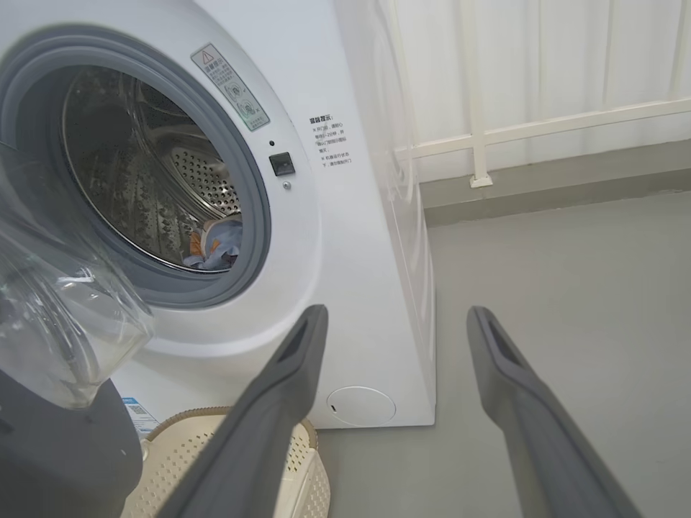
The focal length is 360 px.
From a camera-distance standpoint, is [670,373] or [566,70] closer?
[670,373]

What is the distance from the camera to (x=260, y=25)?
276 mm

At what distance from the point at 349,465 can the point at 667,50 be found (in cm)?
119.3

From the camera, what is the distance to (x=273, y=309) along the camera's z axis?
0.464 meters

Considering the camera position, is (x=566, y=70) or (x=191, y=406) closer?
(x=191, y=406)

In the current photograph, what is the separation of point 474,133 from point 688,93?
0.578m

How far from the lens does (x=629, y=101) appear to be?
85.0 centimetres

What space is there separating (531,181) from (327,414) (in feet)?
2.820

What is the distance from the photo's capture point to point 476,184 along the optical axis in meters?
1.022

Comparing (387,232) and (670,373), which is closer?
(387,232)

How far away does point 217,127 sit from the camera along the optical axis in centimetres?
34.7

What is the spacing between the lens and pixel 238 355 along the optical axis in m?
0.494

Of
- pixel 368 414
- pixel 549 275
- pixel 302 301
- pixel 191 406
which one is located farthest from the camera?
pixel 549 275

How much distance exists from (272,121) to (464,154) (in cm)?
85.7

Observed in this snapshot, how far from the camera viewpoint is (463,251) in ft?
2.981

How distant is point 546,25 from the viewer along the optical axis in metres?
0.810

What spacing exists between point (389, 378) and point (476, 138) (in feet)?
2.554

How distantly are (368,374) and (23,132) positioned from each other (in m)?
0.486

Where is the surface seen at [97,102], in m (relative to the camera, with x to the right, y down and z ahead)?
(-0.369, -0.234, 0.548)

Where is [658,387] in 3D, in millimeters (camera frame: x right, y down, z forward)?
(455, 189, 453)

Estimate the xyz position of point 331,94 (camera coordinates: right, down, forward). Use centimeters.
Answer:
(-1.2, -13.6, 29.2)

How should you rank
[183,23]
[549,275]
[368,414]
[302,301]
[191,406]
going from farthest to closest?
[549,275] > [191,406] > [368,414] > [302,301] > [183,23]

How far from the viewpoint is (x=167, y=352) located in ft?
1.719
